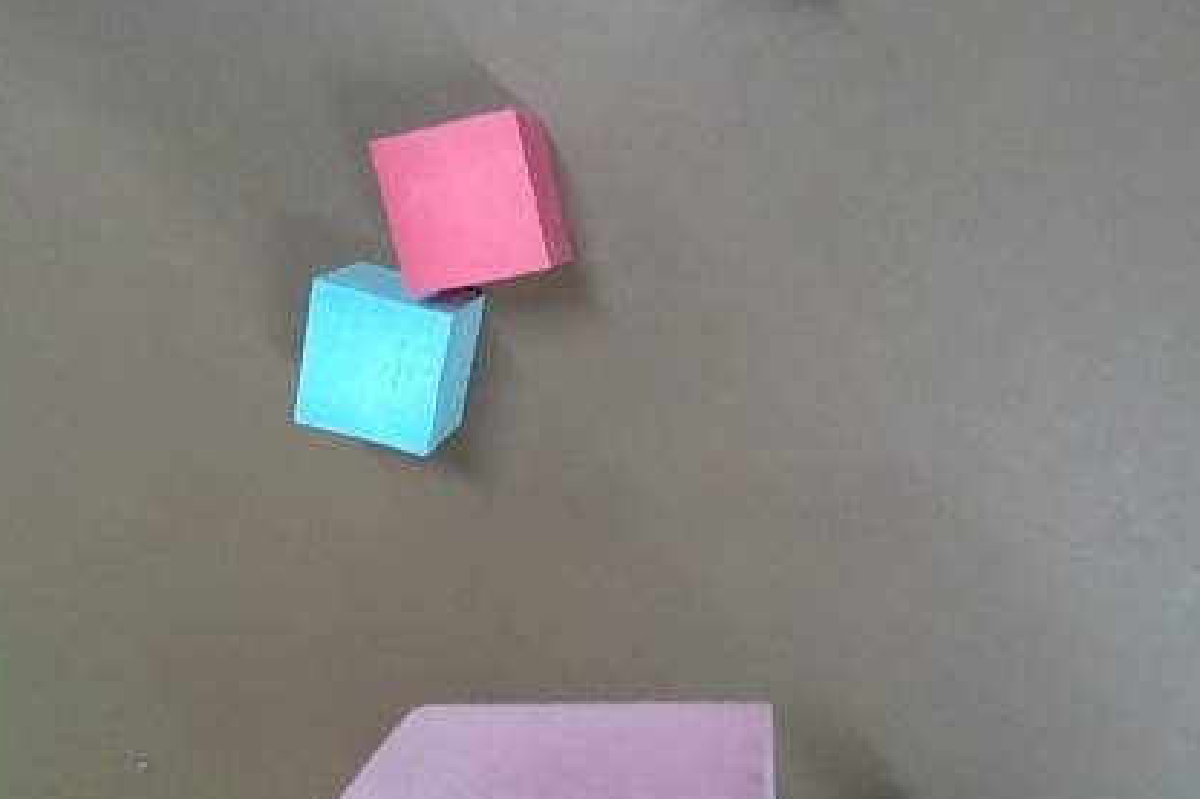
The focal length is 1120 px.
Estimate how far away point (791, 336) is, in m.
0.494
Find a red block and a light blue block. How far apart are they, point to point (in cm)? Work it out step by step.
Red block: pixel (468, 197), depth ≈ 43.1 cm
Light blue block: pixel (387, 356), depth ≈ 45.5 cm
Gap across the image ≈ 6.8 cm
Depth gap = 45.5 − 43.1 = 2.4 cm
Distance = √(gap across the image² + depth gap²) = √(6.8² + 2.4²) = 7.2 cm
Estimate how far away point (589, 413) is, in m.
0.516
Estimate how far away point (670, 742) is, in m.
0.167
